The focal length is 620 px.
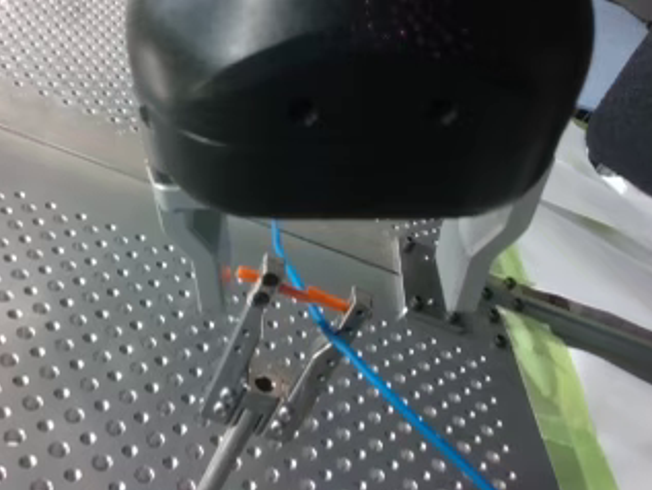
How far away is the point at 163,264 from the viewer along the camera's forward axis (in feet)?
1.323

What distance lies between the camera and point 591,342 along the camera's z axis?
556 millimetres

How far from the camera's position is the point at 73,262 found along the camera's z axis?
1.214ft

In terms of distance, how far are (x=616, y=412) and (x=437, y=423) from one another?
17.2 cm

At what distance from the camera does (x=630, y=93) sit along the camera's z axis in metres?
1.047

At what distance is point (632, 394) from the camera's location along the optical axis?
0.506m

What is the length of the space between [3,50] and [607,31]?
1.051 m

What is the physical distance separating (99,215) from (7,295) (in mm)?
97

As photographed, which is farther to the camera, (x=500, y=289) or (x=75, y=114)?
(x=500, y=289)

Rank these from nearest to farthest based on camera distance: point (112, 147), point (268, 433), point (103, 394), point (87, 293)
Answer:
point (268, 433), point (103, 394), point (87, 293), point (112, 147)

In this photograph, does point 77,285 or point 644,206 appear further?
point 644,206

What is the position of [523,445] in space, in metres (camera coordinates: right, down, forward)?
(0.126, 0.129, 0.407)

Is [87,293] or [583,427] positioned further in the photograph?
[583,427]

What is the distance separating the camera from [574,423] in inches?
17.58

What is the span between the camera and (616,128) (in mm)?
1066

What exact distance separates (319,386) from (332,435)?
0.174 metres

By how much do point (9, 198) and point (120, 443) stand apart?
19.1 centimetres

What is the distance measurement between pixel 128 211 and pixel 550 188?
58.7 centimetres

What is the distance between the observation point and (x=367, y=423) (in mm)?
365

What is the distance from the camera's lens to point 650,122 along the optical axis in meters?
1.013

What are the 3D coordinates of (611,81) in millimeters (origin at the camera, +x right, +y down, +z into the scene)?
(518, -296, 1181)

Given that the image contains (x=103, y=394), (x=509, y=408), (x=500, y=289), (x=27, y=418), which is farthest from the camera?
(x=500, y=289)

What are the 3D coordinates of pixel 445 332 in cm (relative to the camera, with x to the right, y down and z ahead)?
(8.9, 6.5, 47.0)
